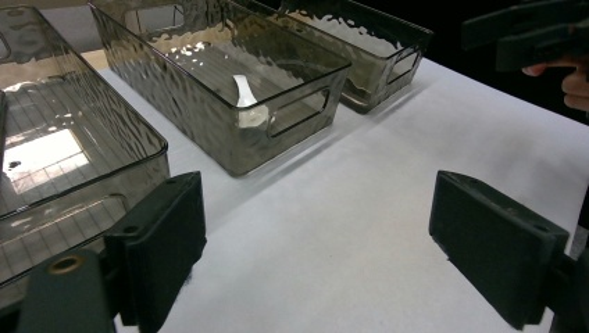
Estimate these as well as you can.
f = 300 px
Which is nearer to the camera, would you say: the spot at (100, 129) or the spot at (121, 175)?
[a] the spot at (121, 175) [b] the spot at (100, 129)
a
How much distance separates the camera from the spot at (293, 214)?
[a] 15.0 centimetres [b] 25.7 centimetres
b
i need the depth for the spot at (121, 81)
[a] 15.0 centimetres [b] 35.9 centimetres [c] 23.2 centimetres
b
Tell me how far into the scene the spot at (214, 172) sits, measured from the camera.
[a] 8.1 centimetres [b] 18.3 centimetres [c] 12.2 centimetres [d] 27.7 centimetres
d
